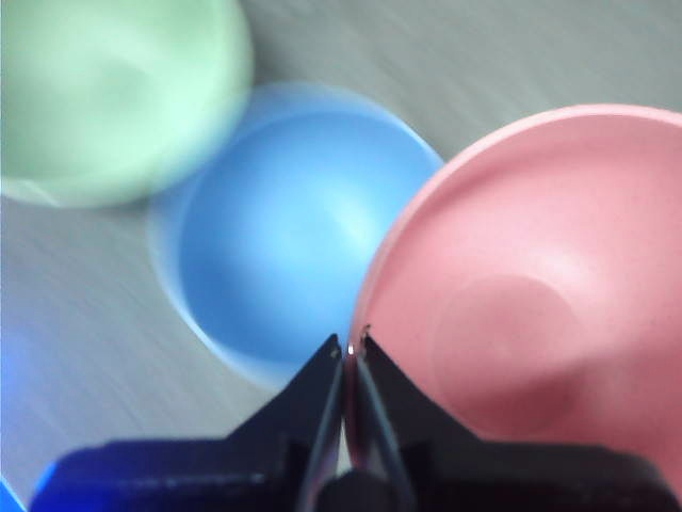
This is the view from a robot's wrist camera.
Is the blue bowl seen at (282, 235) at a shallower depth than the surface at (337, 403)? no
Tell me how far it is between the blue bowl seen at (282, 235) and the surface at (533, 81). around 0.227 m
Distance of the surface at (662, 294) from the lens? around 0.156 m
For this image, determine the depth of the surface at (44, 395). around 0.254 m
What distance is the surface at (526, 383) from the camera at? around 0.168 m
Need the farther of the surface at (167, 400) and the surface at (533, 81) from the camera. the surface at (533, 81)
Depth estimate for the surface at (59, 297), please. around 0.262 m
